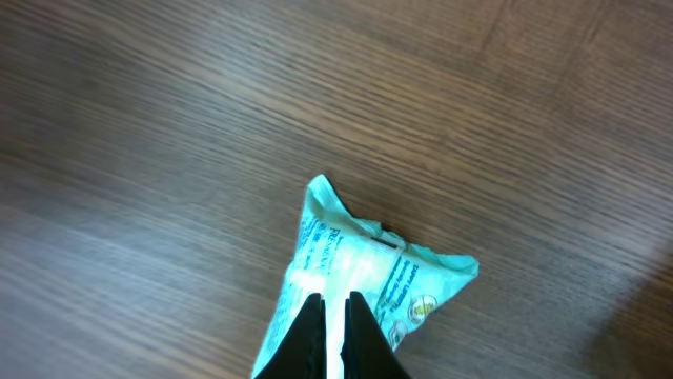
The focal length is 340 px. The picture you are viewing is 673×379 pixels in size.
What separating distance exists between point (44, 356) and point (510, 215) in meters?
0.262

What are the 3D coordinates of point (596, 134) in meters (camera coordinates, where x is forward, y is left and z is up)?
(0.149, -0.115, 0.025)

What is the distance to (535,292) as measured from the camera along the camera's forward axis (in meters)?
0.164

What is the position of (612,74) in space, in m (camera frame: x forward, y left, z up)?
(0.145, -0.118, 0.050)

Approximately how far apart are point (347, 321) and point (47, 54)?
0.188 m

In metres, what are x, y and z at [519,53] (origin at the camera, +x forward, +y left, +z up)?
(0.146, -0.078, 0.059)

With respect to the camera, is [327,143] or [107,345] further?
[107,345]

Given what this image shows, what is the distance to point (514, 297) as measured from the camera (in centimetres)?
16.5

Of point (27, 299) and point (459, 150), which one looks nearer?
point (459, 150)

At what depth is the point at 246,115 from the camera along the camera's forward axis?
0.159 m

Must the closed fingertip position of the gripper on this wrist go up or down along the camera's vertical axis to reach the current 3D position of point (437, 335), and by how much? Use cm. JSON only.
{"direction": "down", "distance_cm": 3.9}

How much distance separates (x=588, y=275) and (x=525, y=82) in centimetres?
9.6

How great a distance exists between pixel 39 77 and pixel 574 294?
0.912 feet

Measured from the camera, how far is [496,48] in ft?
0.479

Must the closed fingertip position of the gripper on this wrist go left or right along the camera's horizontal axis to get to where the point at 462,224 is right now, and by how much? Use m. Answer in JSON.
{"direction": "right", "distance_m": 0.060}

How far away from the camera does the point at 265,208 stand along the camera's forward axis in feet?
0.544

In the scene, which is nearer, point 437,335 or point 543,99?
point 543,99

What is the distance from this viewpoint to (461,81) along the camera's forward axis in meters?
0.149

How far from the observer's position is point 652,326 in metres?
0.163

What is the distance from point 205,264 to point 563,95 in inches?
7.31

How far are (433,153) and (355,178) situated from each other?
0.122 ft

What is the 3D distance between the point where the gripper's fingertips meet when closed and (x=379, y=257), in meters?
0.049

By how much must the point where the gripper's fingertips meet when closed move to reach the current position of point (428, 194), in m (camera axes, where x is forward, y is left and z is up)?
(0.064, -0.043, 0.032)

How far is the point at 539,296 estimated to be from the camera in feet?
0.538

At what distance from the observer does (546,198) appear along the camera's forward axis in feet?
0.511
